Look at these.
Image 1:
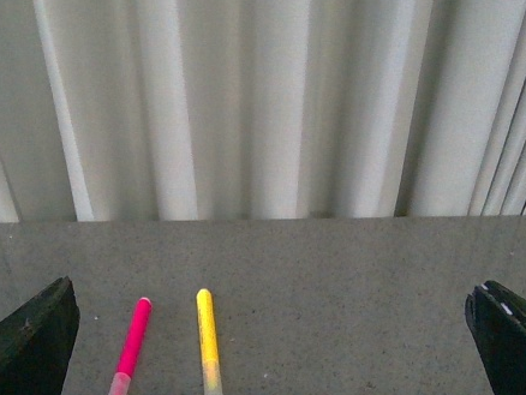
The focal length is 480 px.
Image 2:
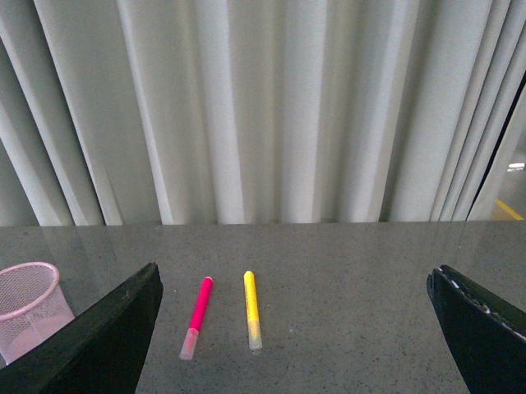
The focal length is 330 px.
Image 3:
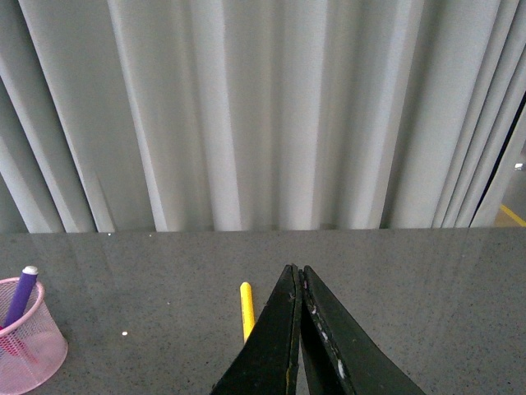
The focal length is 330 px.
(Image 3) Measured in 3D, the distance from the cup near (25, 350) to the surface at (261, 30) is 523 millimeters.
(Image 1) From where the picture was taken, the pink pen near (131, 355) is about 440 millimeters away.
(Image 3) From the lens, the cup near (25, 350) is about 349 millimeters away.
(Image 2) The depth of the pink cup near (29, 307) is 341 millimeters.
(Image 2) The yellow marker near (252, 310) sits 450 millimeters from the camera.
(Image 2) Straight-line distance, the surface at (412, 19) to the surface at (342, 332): 455 millimeters.
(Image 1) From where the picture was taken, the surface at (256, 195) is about 697 millimeters away.
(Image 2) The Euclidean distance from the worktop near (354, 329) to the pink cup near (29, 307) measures 382 millimeters.
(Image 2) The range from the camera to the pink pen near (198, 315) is 446 millimeters.
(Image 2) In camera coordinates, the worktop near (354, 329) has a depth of 433 millimeters.
